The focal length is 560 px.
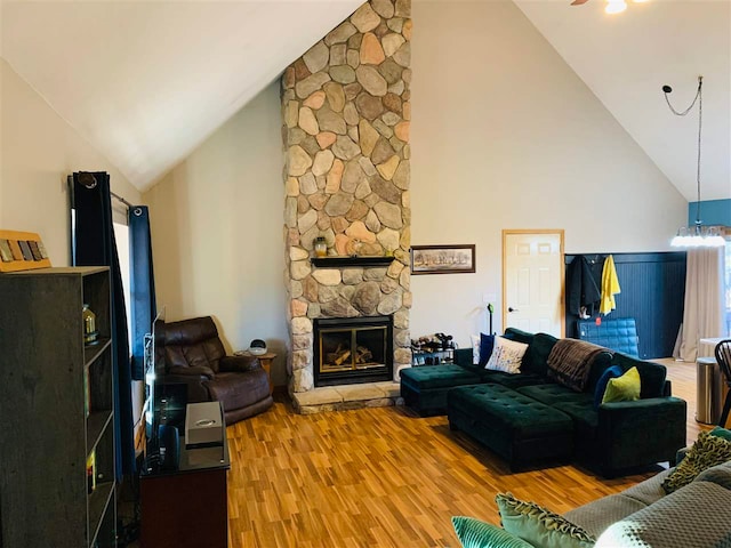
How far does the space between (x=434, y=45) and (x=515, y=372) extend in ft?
13.6

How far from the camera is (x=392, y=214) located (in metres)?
6.45

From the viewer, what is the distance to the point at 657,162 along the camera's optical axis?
8.20 metres

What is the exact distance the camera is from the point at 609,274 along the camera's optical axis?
7.97 metres

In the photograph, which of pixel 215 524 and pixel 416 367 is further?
pixel 416 367

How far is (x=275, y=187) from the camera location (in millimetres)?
6746

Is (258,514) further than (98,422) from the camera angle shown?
Yes

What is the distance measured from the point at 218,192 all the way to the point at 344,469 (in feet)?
11.9

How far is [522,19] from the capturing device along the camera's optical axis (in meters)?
7.40

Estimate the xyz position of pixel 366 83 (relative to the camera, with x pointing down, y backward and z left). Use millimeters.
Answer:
(-2106, -6242, -6)

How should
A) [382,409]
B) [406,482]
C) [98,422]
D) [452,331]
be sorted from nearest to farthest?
[98,422]
[406,482]
[382,409]
[452,331]

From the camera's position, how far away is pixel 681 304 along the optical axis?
8.46 m

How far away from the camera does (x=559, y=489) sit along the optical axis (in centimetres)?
408

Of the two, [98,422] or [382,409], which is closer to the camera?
[98,422]

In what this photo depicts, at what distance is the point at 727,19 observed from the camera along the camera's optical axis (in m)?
5.61

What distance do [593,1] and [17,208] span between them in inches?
259

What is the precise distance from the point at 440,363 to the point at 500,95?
3.59 metres

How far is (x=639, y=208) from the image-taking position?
8.23 metres

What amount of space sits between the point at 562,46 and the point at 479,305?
3.60 meters

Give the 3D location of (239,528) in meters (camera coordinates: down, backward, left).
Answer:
(1.60, -3.54, 0.79)

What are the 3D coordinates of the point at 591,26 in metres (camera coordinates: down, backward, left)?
(-2.99, -6.81, -2.73)

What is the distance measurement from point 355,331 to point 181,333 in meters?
1.91

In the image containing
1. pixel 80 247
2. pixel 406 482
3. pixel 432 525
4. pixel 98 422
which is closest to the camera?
pixel 98 422
